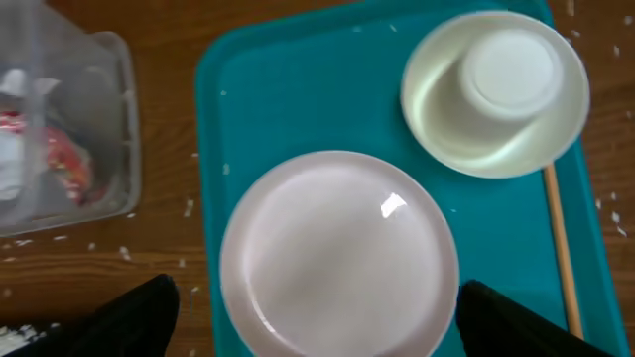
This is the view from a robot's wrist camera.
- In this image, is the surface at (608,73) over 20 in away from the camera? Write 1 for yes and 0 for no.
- 0
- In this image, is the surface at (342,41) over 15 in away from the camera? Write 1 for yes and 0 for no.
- 0
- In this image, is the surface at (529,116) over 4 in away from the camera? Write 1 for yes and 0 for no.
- 1
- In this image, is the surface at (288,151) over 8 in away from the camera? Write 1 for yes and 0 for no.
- 1
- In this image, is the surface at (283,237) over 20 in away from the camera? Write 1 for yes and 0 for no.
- 0
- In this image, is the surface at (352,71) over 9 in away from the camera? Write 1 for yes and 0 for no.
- 1
